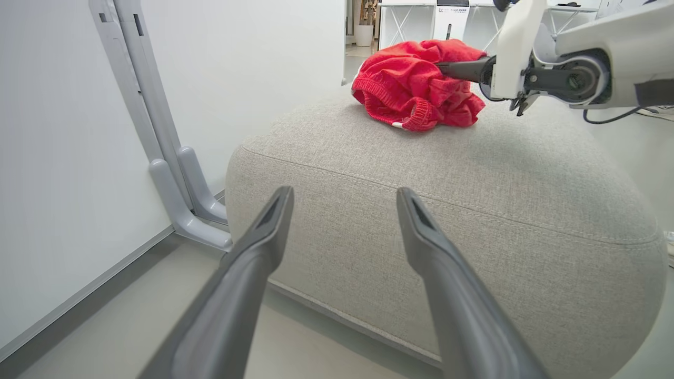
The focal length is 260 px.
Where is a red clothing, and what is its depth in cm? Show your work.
Position in the image: (410, 98)
Edge pixels: (351, 87), (469, 84)
Span in the image = sqrt((469 - 351)^2 + (87 - 84)^2) = 118 px
Physical span ≈ 15.6 cm
Depth = focal length * physical span / span in the image = 260 * 15.6 / 118 = 34.4 cm
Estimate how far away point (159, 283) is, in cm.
54.1
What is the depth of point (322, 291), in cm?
36.6
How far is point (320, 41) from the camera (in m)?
1.040
